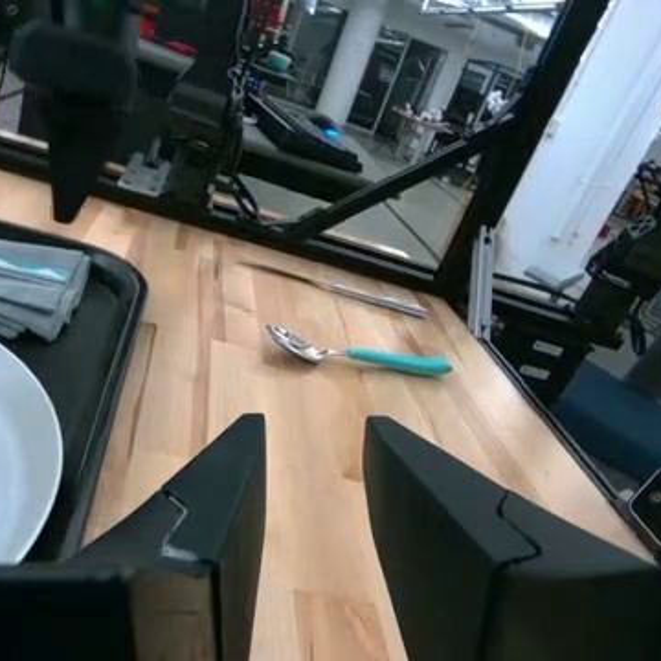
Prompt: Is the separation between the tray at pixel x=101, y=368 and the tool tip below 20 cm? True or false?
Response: false

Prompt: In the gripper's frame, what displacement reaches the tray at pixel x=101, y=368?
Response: left: 11.6 cm; down: 9.6 cm; forward: 26.0 cm

